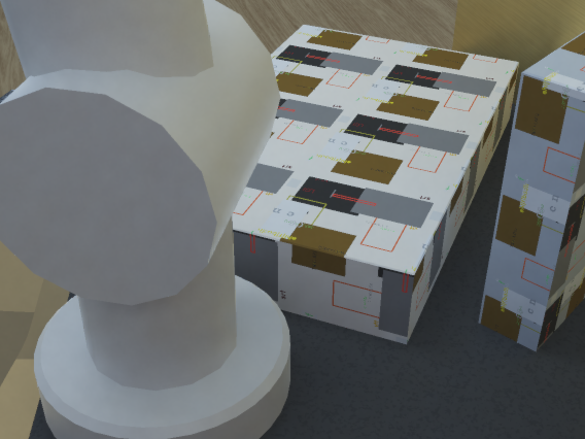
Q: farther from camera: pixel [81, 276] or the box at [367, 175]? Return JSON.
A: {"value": "box at [367, 175]"}
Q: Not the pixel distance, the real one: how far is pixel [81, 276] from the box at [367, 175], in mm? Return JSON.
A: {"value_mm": 239}
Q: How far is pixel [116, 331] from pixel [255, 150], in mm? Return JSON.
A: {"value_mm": 107}
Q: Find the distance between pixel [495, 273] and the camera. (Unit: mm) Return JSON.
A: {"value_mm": 489}
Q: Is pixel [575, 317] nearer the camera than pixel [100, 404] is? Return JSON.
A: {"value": false}
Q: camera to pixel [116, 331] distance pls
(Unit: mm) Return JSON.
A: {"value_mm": 405}
